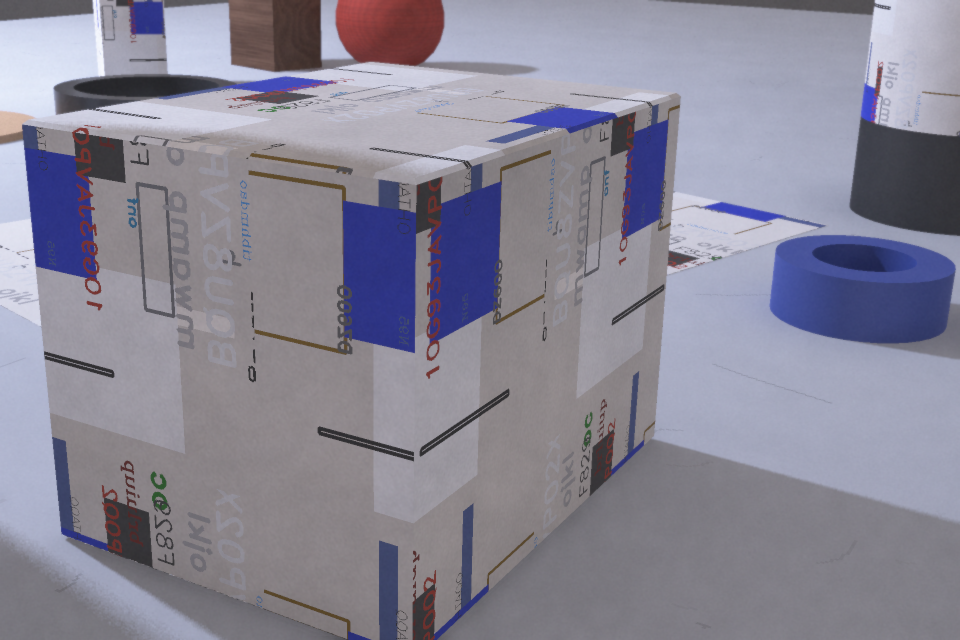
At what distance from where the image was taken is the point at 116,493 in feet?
0.758

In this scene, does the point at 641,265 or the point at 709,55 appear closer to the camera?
the point at 641,265

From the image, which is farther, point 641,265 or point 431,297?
point 641,265

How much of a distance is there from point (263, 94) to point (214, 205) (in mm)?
59

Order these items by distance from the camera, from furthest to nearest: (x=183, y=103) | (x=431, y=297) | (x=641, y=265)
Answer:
1. (x=641, y=265)
2. (x=183, y=103)
3. (x=431, y=297)

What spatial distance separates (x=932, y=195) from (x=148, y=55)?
1.547ft

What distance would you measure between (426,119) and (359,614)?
9.0 centimetres

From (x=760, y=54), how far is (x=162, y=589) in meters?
0.958

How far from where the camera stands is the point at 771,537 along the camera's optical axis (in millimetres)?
251

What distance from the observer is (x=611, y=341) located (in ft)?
0.849

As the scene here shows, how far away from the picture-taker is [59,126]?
212 mm

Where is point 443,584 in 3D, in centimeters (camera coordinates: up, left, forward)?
(-4.6, 0.6, 21.0)

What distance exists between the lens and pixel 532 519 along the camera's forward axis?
0.239 m

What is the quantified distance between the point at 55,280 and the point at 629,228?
0.377 feet

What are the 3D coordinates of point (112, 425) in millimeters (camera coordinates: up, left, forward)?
(-20, 68, 226)

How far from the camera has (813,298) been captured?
0.370 metres

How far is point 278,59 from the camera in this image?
0.894 meters

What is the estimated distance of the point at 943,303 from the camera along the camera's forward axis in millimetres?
370

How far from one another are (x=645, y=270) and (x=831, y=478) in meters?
0.065

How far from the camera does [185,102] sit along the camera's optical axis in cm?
23.9

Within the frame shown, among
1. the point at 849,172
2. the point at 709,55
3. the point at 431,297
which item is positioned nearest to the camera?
the point at 431,297

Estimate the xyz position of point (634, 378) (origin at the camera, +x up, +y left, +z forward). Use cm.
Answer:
(-1.3, -3.5, 27.6)
